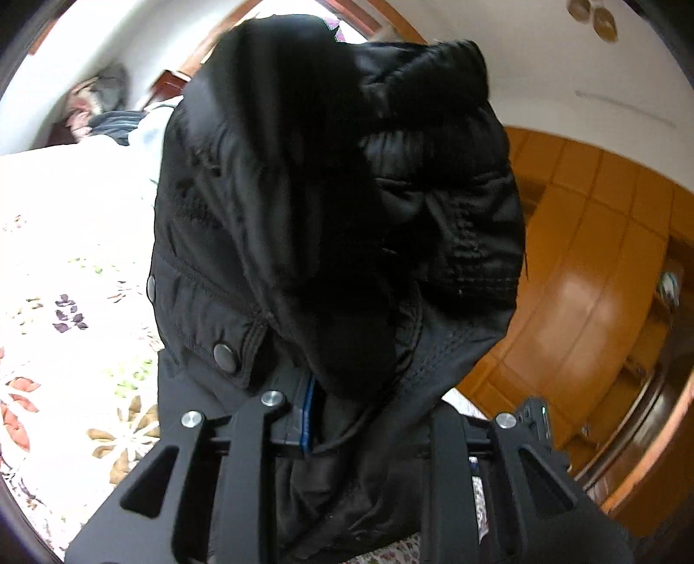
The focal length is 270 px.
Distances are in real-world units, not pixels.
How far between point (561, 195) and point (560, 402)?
1.450m

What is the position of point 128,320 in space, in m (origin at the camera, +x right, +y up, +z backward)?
(-0.320, -0.051, -0.286)

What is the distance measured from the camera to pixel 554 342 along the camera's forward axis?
1.315 m

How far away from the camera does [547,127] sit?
5.135 feet

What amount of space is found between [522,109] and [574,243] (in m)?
1.523

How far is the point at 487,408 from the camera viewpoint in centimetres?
150.1

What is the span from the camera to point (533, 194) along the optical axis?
160.1cm

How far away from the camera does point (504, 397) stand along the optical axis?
1.446 m

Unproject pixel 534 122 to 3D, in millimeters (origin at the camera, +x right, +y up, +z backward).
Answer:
(1724, 1502, -1664)

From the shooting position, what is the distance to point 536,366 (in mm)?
1353

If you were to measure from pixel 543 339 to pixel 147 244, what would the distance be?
201.8 cm

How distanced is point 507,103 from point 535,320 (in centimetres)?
218.8

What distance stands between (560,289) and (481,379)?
83.0 cm

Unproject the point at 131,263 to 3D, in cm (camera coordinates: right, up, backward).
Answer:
(-43.3, 4.2, -40.0)

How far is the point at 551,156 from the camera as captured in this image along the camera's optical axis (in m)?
1.514

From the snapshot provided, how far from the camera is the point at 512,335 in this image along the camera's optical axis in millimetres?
1541

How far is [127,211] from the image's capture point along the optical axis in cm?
55.1
